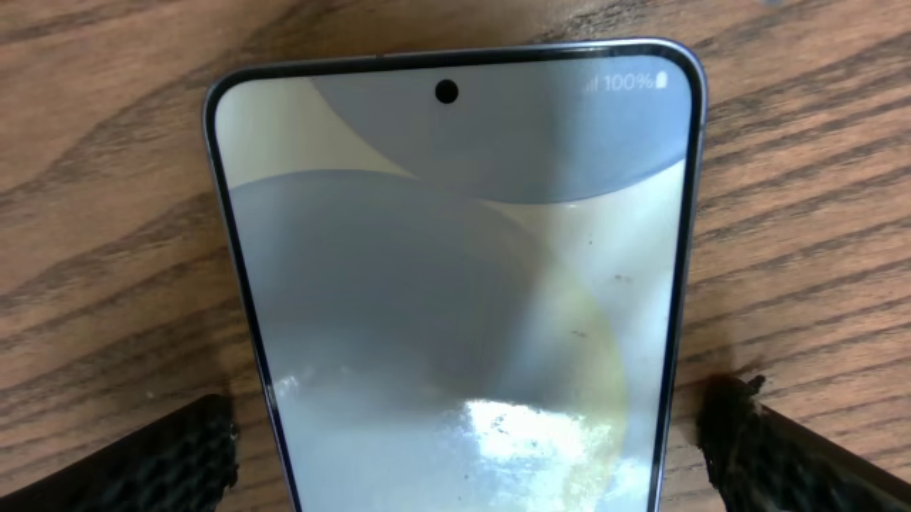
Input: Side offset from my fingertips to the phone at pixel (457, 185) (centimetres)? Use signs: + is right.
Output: 0.1
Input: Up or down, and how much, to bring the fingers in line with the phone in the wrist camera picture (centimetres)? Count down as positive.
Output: -5.0
